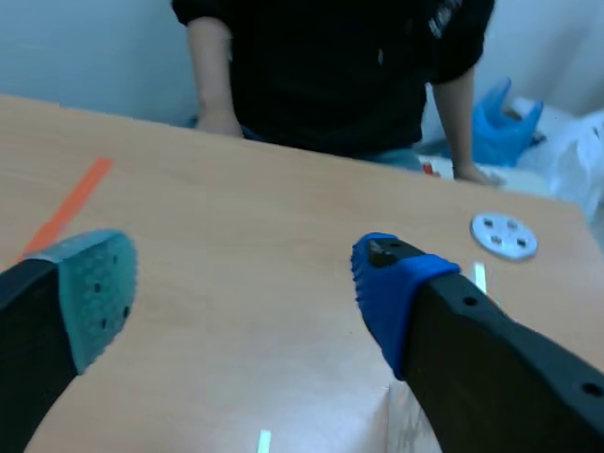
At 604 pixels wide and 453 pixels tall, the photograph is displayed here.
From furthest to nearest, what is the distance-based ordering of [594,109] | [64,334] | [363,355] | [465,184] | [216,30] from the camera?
[594,109], [216,30], [465,184], [363,355], [64,334]

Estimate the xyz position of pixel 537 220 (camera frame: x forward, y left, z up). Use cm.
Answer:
(58.4, -30.3, 0.8)

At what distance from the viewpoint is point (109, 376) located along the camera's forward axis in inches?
13.18

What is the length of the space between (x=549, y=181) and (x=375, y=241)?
1.666 metres

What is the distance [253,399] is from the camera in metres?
0.347

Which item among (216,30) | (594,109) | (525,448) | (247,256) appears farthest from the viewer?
(594,109)

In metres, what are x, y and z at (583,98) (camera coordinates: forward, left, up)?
(1.768, -1.093, 0.495)

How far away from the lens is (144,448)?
0.997ft

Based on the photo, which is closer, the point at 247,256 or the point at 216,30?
the point at 247,256

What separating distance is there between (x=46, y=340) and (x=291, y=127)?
0.720 metres

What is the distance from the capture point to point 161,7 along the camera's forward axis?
0.935 m

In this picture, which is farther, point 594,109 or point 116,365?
point 594,109

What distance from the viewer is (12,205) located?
1.435 ft

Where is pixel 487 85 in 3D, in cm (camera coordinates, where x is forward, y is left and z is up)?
(169.6, -69.2, 52.7)

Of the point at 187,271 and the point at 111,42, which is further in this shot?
the point at 111,42

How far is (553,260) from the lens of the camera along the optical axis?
1.750 ft

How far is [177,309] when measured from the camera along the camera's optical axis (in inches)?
15.41

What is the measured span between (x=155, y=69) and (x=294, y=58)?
0.451 m

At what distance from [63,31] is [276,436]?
99.2cm

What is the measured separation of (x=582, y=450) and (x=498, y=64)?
1.826 metres

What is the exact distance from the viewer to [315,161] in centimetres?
59.2

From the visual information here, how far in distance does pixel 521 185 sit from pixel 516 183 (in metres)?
0.016

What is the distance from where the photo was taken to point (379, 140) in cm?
82.1
